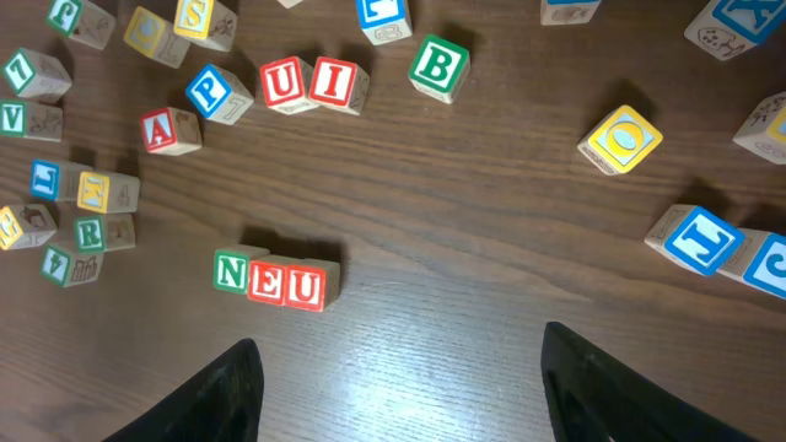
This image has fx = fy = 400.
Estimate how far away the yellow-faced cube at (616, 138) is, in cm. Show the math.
Real size ~ 3.2 cm
Opposite edges: (600, 122), (639, 161)
Size in pixels = sqrt((639 - 600)**2 + (161 - 122)**2) = 55 px
Depth = focal length * real size / size in pixels = 400 * 3.2 / 55 = 23.3 cm
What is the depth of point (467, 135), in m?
0.279
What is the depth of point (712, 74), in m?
0.242
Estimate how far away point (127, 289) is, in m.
0.360
